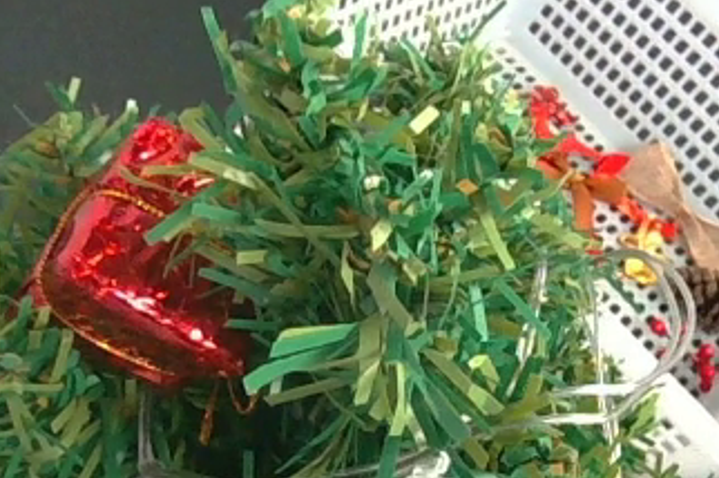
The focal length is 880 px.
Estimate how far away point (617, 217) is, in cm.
55.4
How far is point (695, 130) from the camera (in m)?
0.56
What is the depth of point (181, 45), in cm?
51.2
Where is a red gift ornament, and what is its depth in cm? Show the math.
Position in the image: (157, 320)
Edges: (106, 170), (152, 382)
Apparent size = sqrt((152 - 106)^2 + (382 - 170)^2) = 217 px
Actual size ≈ 3.8 cm
Distance = focal length * actual size / apparent size = 880 * 3.8 / 217 = 15.4 cm
